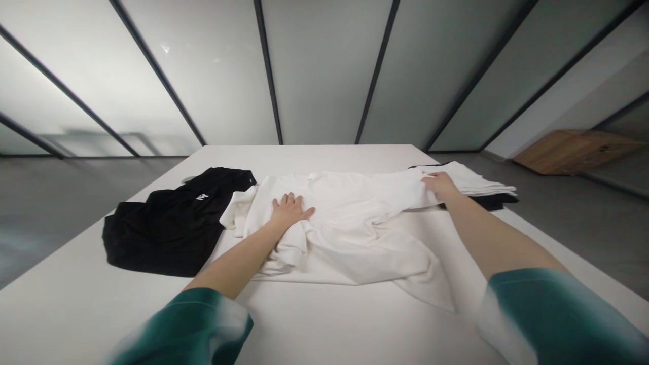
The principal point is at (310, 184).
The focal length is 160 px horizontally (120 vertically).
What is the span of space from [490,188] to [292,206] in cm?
58.1

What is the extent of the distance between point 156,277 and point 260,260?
19.9cm

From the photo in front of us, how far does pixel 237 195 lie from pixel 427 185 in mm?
569

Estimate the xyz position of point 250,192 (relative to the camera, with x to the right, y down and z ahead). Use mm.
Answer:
(-193, 36, 508)

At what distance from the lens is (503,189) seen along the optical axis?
0.445 m

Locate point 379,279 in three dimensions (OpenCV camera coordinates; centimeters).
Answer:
(13.4, 24.8, 30.8)

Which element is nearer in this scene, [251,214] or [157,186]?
[251,214]

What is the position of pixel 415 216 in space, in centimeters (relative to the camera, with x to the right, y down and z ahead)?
(30.7, 13.0, 46.3)

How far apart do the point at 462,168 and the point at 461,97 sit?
186.8 cm

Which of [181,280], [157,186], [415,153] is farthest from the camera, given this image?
[415,153]

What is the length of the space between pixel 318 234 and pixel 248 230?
17.8 cm

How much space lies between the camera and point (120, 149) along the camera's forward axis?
2.278 metres

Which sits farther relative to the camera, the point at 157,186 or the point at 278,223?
the point at 157,186

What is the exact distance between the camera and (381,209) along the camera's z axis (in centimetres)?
47.7

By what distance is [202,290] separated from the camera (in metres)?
0.239

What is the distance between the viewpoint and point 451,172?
1.775 feet

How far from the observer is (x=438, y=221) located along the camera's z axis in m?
0.456

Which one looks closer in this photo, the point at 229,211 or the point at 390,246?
the point at 390,246

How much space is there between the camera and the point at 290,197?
509 millimetres

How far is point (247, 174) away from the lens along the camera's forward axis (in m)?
0.655

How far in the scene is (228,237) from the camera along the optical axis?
401mm

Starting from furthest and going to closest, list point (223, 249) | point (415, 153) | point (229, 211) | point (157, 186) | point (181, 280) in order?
1. point (415, 153)
2. point (157, 186)
3. point (229, 211)
4. point (223, 249)
5. point (181, 280)

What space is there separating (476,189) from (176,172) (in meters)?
1.079
